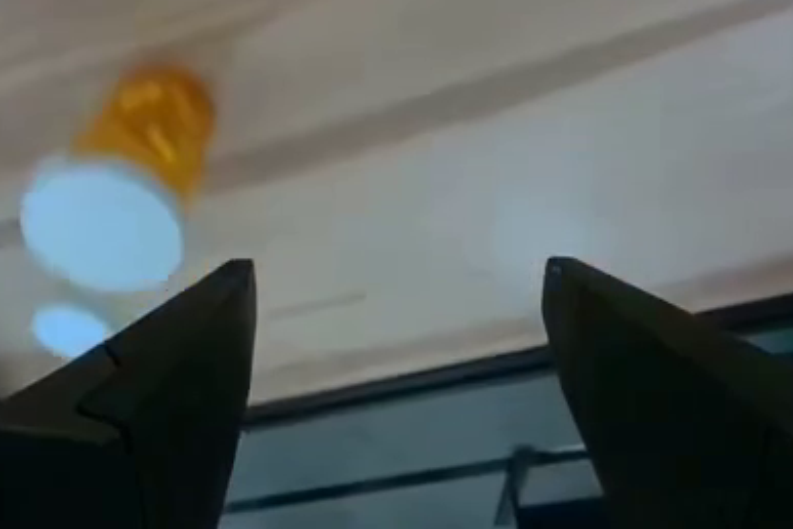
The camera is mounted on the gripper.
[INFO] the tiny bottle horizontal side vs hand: left
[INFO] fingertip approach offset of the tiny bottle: 70 mm
